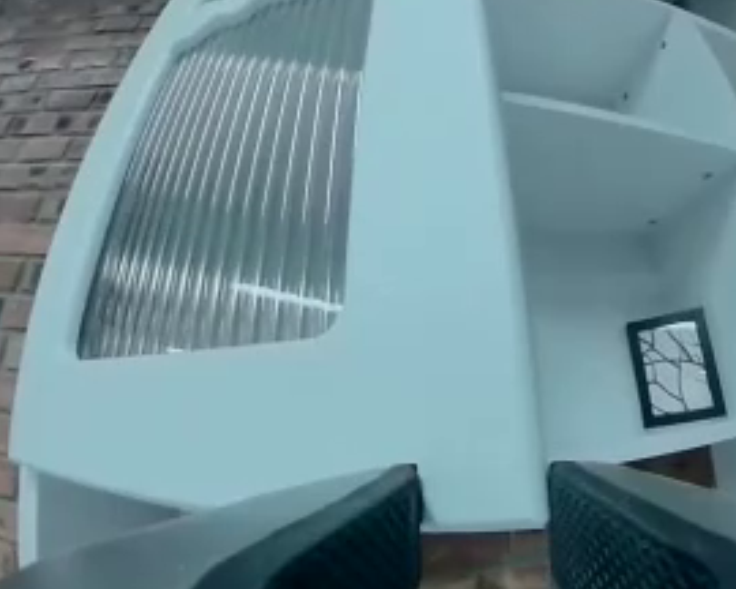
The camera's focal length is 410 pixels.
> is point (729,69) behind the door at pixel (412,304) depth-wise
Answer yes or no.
yes
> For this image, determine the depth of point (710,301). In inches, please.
17
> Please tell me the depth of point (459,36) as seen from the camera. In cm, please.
14
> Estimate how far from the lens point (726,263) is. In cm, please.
40
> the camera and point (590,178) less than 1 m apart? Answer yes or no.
yes
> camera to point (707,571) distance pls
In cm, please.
4
